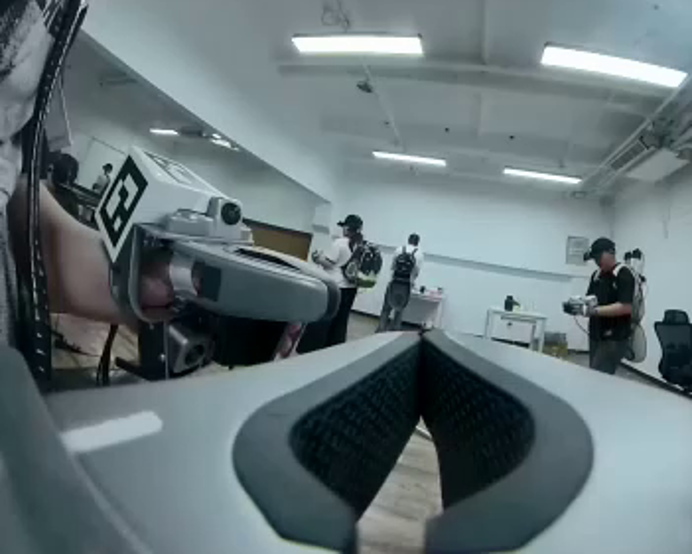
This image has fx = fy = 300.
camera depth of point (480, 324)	5.65 m
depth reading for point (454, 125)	4.19 m
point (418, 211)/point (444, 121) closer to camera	point (444, 121)
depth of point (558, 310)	5.02 m
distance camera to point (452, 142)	4.57 m
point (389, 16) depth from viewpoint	2.47 m
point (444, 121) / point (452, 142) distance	0.52 m
